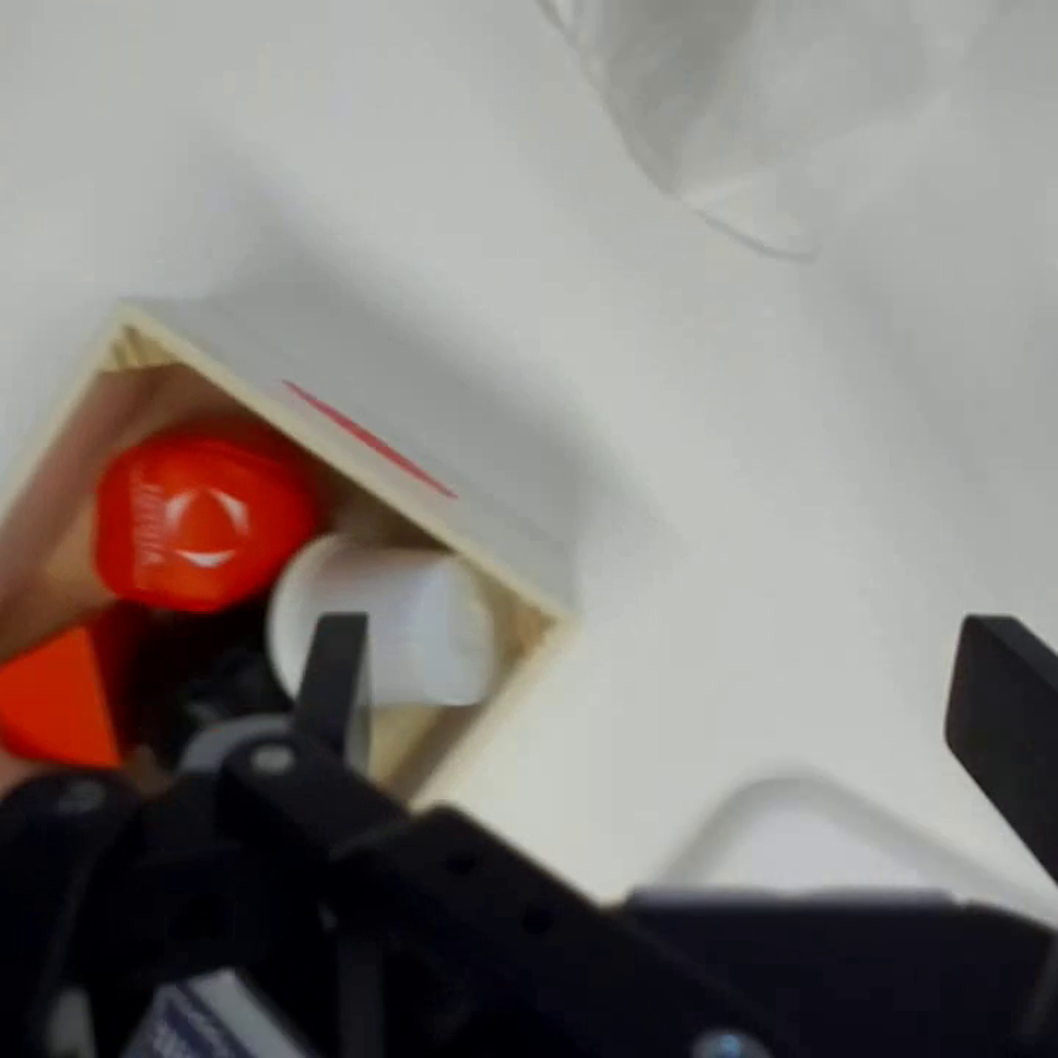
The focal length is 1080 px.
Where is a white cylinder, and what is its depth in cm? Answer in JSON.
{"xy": [425, 625], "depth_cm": 25.5}
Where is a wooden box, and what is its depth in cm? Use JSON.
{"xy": [378, 407], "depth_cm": 31.3}
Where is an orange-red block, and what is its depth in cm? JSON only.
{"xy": [52, 697], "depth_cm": 29.1}
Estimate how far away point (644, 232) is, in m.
0.297
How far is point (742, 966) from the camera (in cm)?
8.6
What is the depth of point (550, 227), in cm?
29.9
